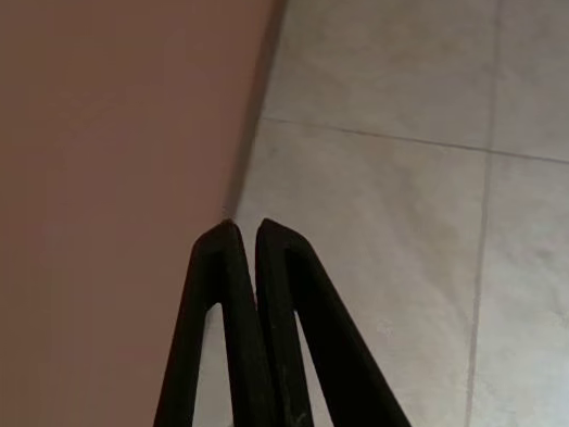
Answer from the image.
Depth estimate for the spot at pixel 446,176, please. 937 millimeters.
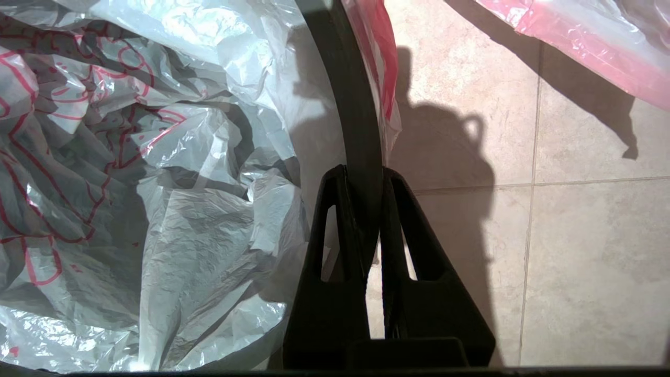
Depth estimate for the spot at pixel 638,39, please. 226 millimeters.
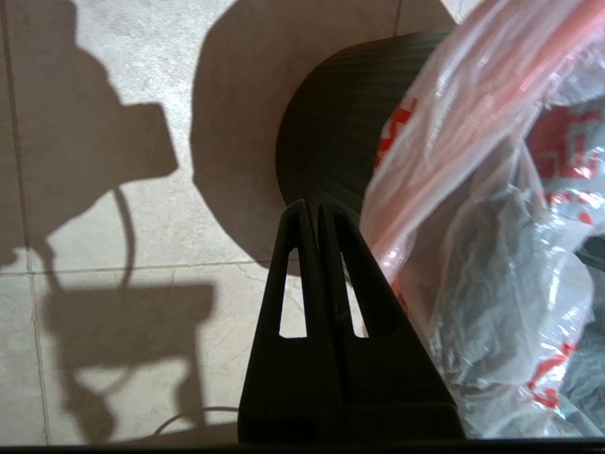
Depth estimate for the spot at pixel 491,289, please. 130 millimeters.
